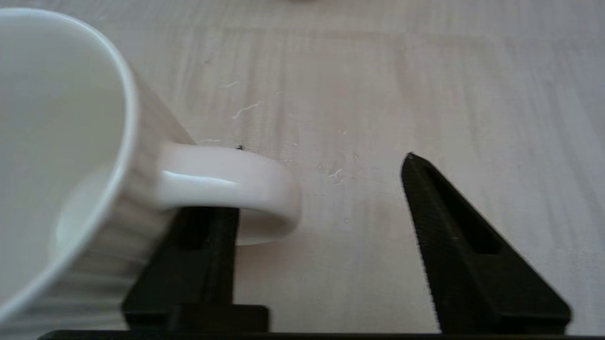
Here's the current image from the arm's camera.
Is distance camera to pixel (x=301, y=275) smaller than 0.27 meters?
Yes

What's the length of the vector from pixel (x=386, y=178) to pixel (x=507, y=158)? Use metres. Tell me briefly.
Roughly 0.066 meters.

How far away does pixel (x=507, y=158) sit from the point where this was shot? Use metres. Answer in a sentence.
The camera is 0.160 meters from pixel (x=507, y=158).

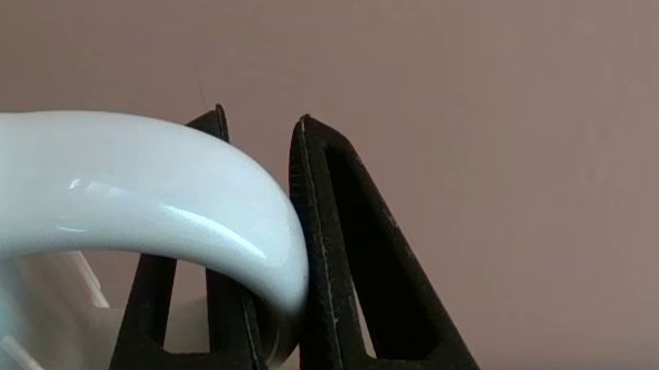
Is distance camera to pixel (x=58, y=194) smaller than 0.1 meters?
Yes

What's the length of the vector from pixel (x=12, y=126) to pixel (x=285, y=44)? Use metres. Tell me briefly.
Roughly 0.229 meters.

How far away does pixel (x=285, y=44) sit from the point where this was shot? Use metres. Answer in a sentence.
The camera is 0.298 meters from pixel (x=285, y=44).

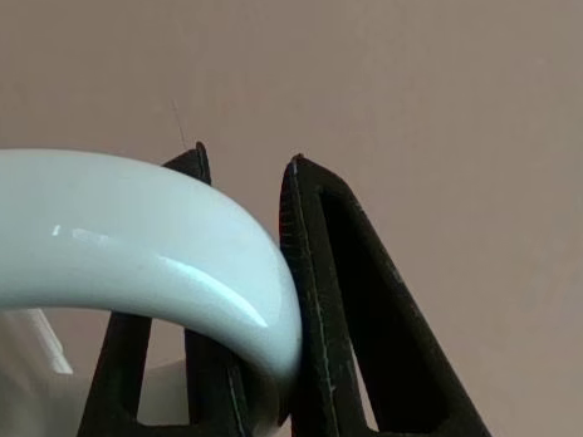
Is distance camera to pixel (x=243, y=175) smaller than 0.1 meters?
No

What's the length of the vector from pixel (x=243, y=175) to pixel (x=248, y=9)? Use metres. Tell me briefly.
Roughly 0.055 meters.

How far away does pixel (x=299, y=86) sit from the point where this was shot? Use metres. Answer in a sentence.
The camera is 0.261 meters from pixel (x=299, y=86).

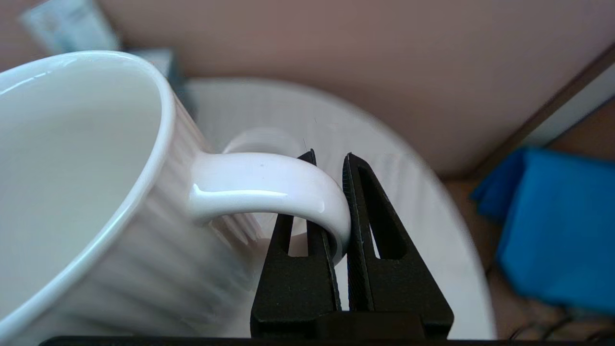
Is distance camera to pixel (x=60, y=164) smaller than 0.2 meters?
Yes

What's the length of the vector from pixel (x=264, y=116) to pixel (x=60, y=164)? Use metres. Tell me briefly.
Roughly 0.306 meters.

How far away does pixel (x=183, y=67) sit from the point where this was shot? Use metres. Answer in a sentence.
The camera is 0.417 meters from pixel (x=183, y=67).

